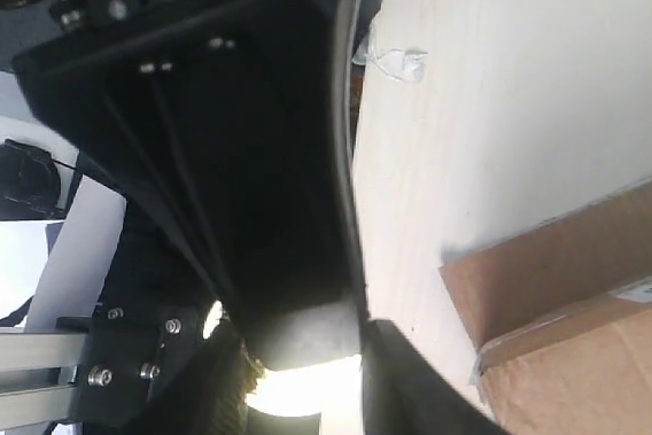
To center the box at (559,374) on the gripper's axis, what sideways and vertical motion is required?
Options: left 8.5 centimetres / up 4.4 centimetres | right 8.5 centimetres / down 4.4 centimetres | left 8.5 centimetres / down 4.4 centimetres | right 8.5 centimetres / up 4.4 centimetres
right 8.5 centimetres / down 4.4 centimetres
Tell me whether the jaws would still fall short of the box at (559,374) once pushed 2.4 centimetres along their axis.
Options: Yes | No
Yes
